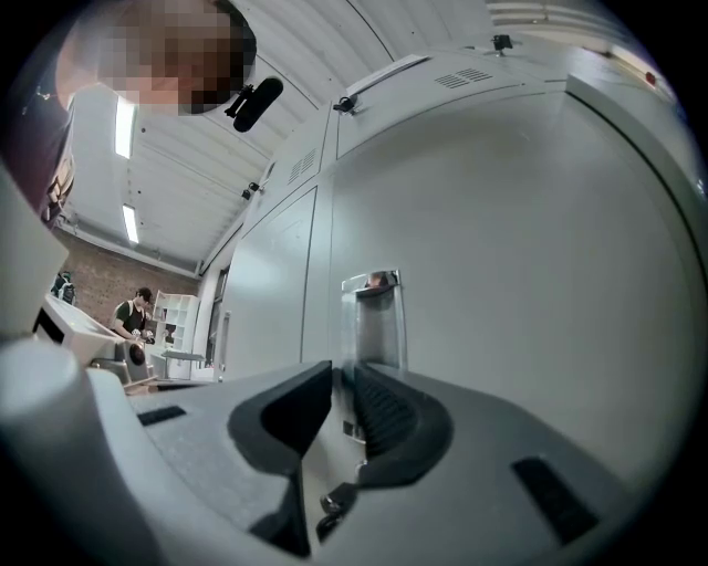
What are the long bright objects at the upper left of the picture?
ceiling lights
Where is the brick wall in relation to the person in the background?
The brick wall is behind the person in the background.
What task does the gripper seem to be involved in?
opening or closing a cabinet door
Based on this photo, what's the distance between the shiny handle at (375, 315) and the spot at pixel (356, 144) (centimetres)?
20.8 centimetres
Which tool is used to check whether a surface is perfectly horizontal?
a spirit level
